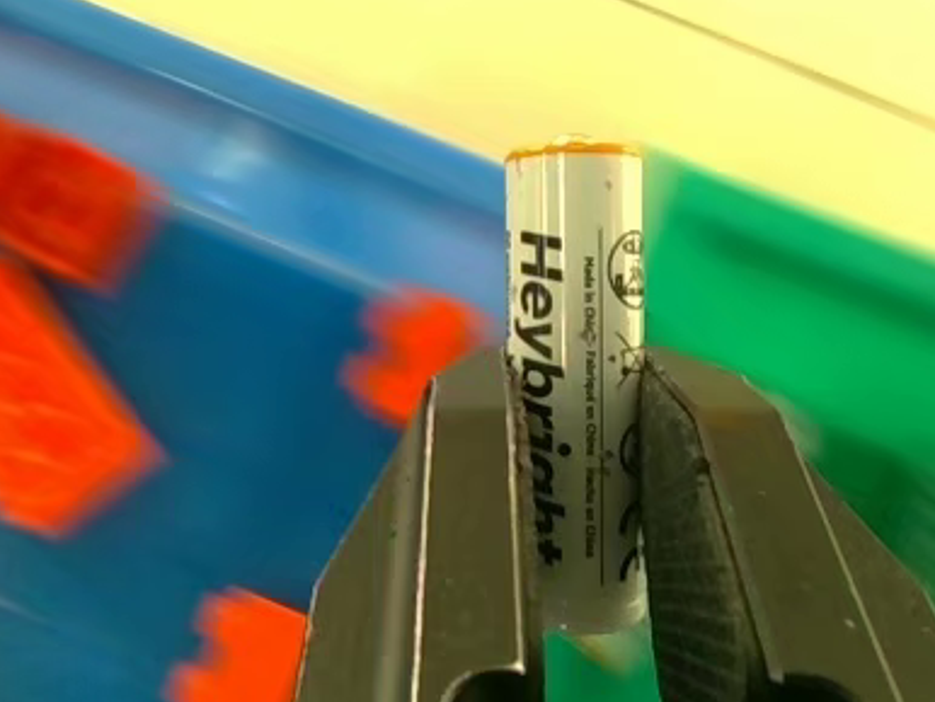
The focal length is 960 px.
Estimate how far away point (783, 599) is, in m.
0.061
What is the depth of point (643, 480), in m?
0.089
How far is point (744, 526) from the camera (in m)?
0.065
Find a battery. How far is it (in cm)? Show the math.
Pixel: (572, 187)
Endpoints: (574, 139), (577, 632)
Size in the image = sqrt((577 - 574)^2 + (632 - 139)^2) = 493 px
Physical size ≈ 4.7 cm
Distance from the camera = focal length * physical size / size in the image = 960 * 4.7 / 493 = 9.2 cm
